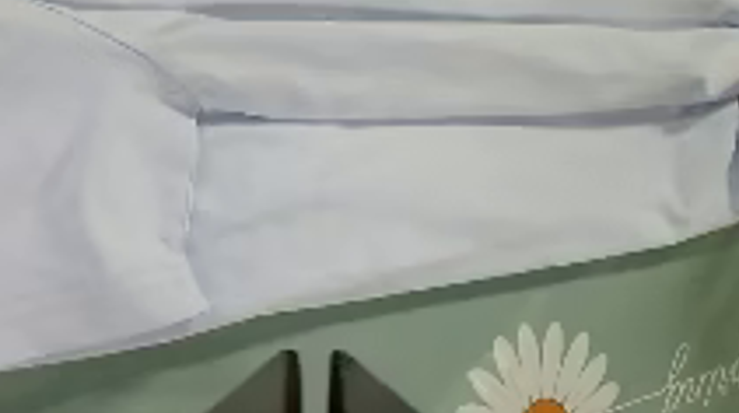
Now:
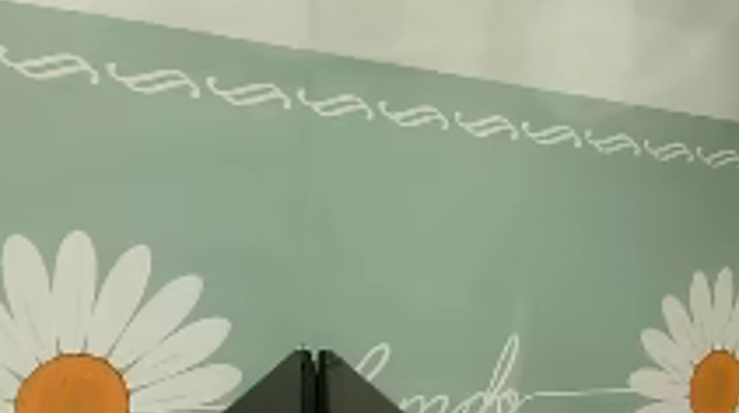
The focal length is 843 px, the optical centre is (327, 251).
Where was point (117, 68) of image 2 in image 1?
out of view
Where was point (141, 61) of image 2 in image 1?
out of view
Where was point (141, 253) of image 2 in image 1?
out of view
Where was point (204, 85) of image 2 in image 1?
out of view
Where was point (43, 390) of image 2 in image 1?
out of view
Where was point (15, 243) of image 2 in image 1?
out of view
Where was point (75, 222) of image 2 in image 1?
out of view
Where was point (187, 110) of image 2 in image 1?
out of view
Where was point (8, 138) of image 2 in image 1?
out of view
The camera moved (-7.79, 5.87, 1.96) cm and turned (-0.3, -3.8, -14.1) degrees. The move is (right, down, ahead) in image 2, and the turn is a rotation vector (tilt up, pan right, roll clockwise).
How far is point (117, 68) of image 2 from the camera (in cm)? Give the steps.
Same point in image 1: out of view, so can't triangulate
Estimated depth ~ 28.5 cm
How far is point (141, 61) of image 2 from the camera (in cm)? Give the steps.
Same point in image 1: out of view, so can't triangulate
Estimated depth ~ 28.8 cm
